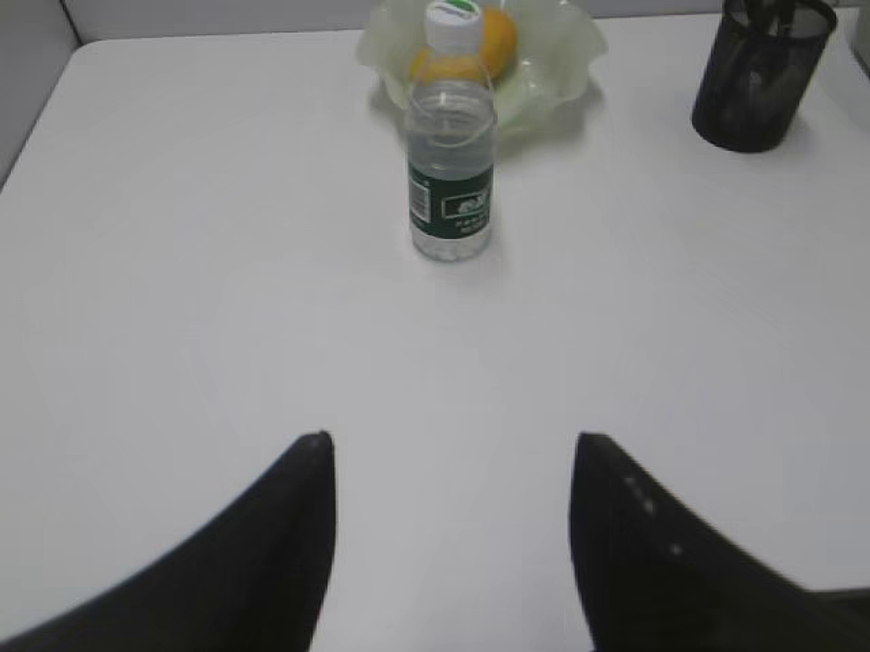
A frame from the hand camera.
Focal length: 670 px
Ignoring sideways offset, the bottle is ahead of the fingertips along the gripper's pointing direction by 31.5 cm.
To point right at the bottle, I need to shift 0.5 cm right and 3.9 cm up.
